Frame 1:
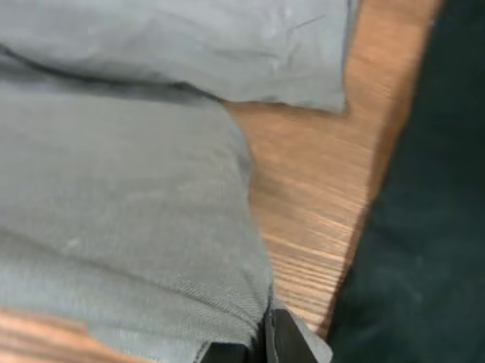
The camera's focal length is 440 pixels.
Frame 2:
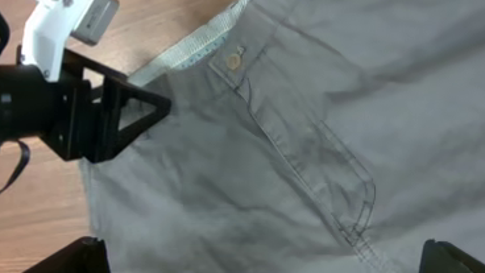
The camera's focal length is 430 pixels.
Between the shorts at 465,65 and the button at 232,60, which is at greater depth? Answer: The button.
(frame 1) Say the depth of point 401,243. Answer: Around 355 mm.
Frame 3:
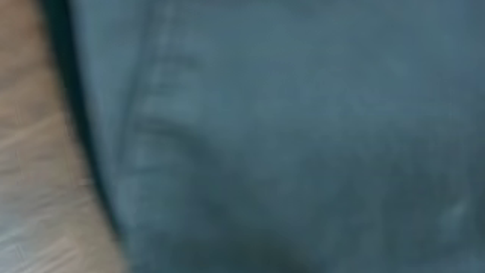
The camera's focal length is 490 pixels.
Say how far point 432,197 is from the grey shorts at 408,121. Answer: Around 22 mm.
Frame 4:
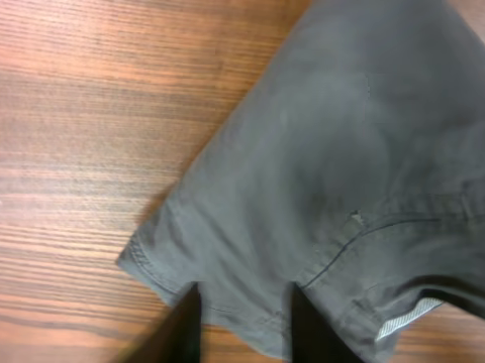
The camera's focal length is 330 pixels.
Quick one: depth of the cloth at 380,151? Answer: Around 243 mm.
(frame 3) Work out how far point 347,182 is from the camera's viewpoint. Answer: Around 136 mm.
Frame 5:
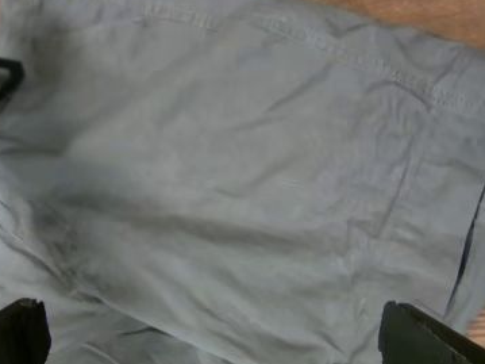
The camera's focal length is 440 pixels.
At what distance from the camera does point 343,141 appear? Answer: Around 348 mm.
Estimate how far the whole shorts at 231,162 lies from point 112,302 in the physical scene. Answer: Around 163 mm.
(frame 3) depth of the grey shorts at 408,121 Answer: Around 138 mm.
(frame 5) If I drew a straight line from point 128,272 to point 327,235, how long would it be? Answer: Around 177 mm.
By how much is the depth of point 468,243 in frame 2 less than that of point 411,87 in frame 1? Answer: 78 mm.
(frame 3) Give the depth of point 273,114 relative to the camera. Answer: Around 135 mm.
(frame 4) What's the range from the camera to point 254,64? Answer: Around 211 mm.
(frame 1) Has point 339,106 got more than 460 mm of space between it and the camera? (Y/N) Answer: N.
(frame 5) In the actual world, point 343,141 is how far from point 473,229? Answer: Around 109 mm.
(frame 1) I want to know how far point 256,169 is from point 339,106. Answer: Around 88 mm.
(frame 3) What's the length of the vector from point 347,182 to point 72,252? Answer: Around 86 mm.
